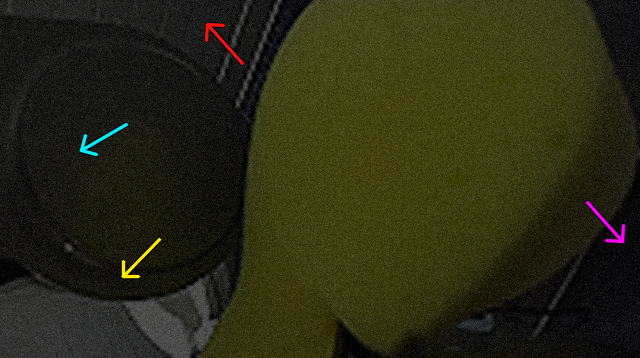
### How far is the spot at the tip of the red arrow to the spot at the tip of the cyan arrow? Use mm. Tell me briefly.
I get 1204mm.

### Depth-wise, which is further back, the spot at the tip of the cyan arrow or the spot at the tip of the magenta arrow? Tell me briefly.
That's the spot at the tip of the magenta arrow.

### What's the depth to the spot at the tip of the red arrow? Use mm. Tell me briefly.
The spot at the tip of the red arrow sits about 1179mm away.

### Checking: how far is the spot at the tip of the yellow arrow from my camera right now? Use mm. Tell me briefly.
Roughly 144mm.

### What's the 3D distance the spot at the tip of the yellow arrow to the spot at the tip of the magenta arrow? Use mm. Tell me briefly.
Best guess: 529mm.

